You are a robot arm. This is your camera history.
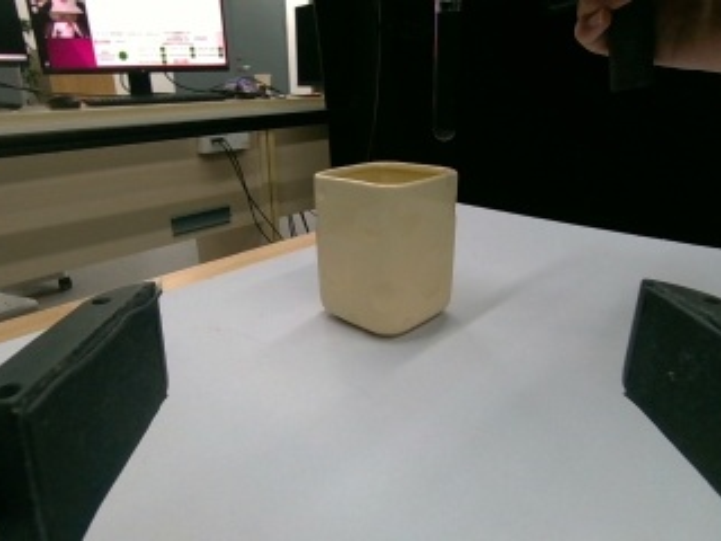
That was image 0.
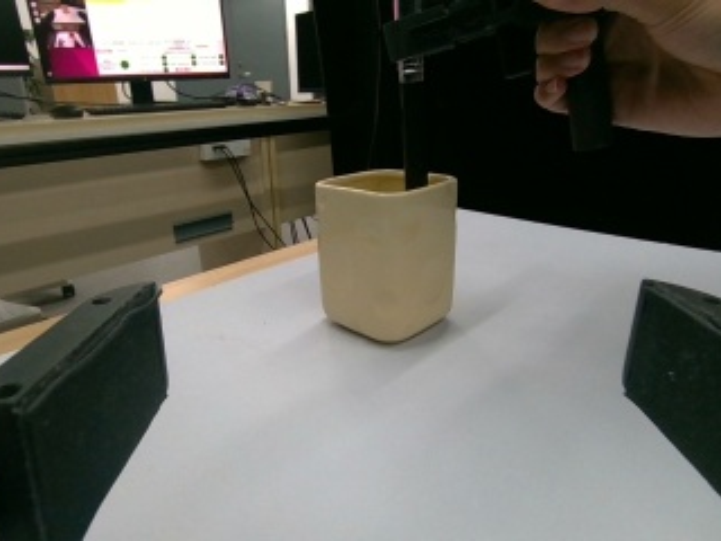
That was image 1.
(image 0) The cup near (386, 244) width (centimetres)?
9.8
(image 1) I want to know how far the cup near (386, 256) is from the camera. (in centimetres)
31.8
